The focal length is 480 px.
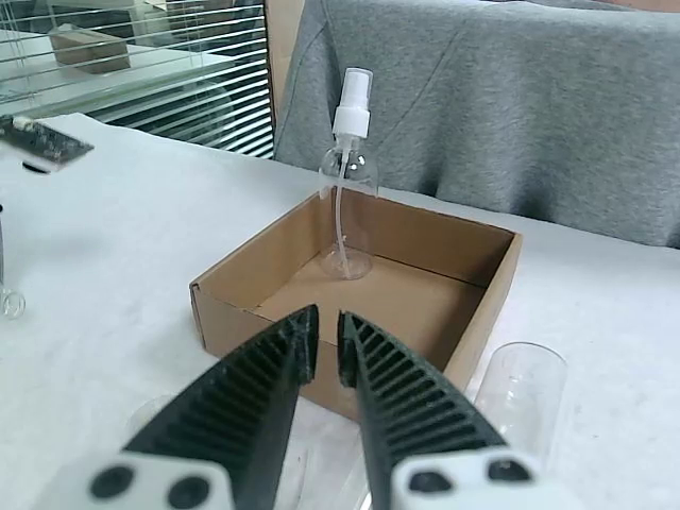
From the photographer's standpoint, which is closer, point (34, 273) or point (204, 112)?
point (34, 273)

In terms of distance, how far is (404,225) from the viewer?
1.198ft

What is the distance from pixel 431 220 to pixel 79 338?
25.1 cm

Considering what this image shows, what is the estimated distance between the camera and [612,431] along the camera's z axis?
0.27 meters

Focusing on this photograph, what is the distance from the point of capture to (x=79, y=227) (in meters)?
0.43

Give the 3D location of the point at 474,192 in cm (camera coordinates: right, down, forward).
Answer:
(12.3, -6.2, 47.3)

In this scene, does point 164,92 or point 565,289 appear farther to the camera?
point 164,92

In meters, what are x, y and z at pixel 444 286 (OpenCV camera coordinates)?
(0.073, 0.024, 0.370)

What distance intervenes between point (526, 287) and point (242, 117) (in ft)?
3.09

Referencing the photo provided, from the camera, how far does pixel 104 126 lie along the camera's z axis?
0.65 metres

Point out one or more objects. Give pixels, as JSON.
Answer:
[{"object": "cardboard box", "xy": [239, 303]}]

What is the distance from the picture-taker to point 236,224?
447 mm

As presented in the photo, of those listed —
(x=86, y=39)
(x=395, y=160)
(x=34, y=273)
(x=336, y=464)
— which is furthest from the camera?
(x=86, y=39)

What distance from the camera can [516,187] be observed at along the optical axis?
0.46m

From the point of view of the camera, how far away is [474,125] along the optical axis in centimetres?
44.0

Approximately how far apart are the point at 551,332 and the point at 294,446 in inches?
7.68

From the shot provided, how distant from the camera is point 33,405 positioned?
26.4cm

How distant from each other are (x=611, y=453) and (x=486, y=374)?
0.245 feet
